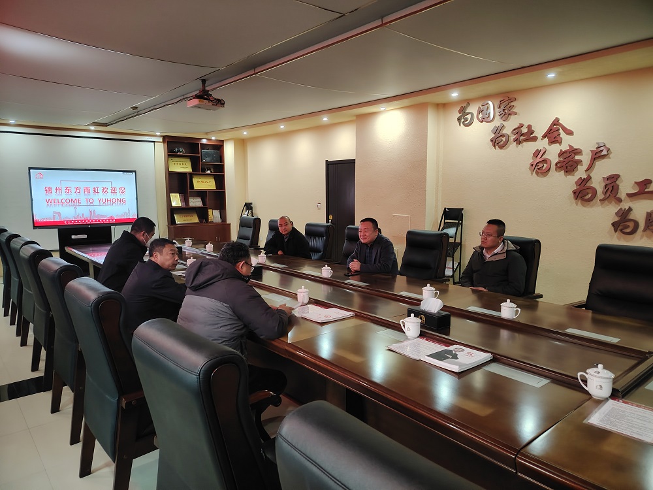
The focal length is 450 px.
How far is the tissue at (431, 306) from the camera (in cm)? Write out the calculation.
Endpoints: (420, 305), (443, 305)
True span ≈ 14.0 cm
Apparent span = 443 - 420 = 23 px
Depth = focal length × true span / apparent span = 450 × 14.0 / 23 = 273.9 cm
